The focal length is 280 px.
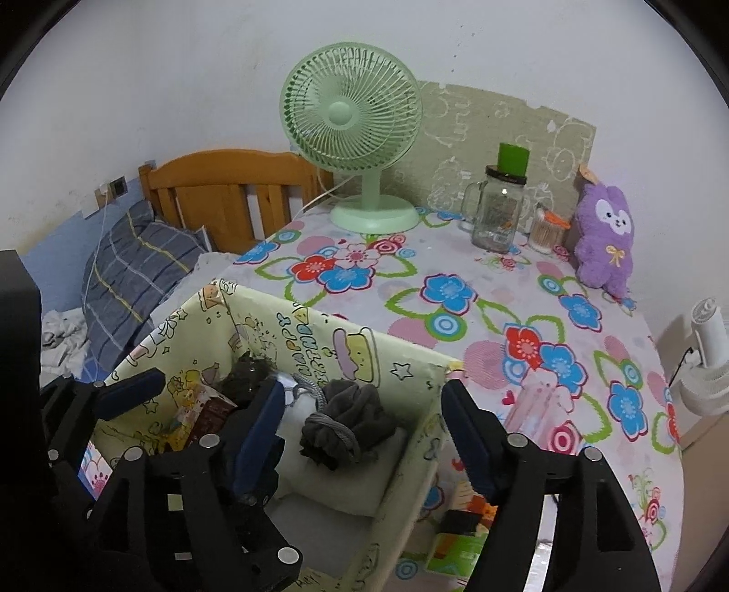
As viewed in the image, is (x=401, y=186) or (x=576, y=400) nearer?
(x=576, y=400)

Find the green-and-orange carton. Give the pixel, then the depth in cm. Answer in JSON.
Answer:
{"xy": [464, 541], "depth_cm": 12.4}

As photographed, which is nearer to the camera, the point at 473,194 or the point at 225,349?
the point at 225,349

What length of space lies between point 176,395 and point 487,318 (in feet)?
1.084

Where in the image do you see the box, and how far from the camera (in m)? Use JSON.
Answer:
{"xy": [410, 364], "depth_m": 0.159}

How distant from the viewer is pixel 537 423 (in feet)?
0.627

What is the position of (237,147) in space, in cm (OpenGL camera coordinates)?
(-35.7, 47.1, -64.7)

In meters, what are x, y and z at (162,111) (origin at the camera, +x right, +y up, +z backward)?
(-0.743, 0.746, -0.636)

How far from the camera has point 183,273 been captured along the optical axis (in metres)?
0.721

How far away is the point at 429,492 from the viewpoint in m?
0.174

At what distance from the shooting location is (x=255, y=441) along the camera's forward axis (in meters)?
0.080

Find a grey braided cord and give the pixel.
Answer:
[344,434]

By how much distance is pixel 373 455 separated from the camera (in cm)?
15.9

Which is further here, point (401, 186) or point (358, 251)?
point (401, 186)

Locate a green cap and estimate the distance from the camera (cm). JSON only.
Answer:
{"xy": [513, 160], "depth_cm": 33.8}

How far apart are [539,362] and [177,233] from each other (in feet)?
3.426

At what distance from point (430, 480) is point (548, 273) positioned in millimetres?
432

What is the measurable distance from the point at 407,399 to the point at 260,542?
129 millimetres

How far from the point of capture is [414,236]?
0.467m

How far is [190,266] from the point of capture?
2.439ft

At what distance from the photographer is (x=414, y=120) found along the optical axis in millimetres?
316
